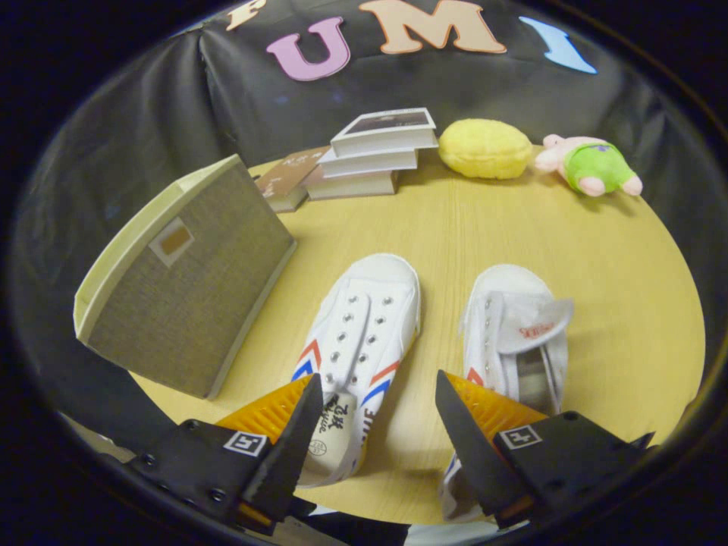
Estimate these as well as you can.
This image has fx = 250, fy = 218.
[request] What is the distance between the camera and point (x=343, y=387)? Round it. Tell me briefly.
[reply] About 6 inches from the camera.
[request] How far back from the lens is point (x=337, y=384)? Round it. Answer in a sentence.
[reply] It's about 6 inches away.
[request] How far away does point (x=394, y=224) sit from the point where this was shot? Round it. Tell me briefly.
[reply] Maybe 13 inches.
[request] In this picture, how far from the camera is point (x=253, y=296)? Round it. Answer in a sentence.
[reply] It's 12 inches away.
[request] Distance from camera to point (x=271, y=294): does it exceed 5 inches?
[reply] Yes.
